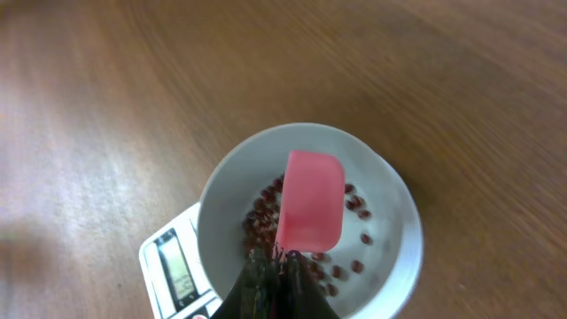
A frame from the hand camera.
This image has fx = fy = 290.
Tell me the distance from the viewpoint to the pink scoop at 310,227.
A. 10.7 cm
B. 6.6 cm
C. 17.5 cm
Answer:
A.
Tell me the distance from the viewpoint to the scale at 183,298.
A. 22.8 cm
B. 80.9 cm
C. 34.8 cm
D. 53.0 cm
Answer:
A.
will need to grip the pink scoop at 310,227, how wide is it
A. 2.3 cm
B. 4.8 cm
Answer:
A.
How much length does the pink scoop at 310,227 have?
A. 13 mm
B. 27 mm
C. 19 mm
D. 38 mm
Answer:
D.
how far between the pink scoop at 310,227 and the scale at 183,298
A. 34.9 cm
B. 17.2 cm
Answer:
B.
